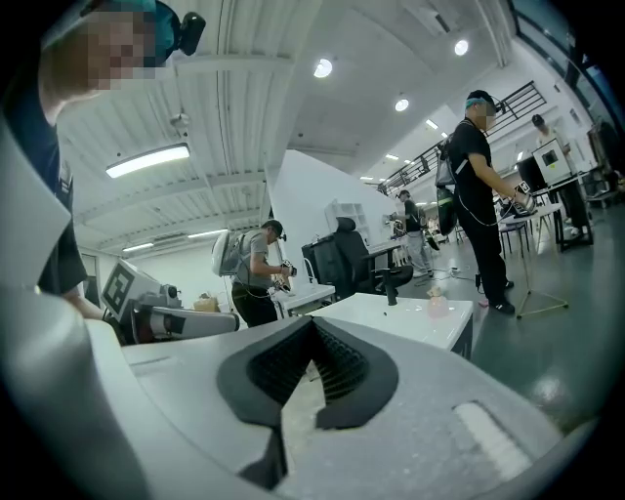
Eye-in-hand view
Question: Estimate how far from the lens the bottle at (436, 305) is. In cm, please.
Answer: 39.9cm.

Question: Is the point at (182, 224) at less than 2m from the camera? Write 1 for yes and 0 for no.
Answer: 0

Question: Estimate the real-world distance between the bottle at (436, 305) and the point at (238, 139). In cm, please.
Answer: approx 248.5cm

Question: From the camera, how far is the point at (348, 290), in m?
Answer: 1.633m or so.

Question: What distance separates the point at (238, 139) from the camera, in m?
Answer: It's roughly 1.615m from the lens.

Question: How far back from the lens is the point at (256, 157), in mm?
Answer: 2093mm from the camera.

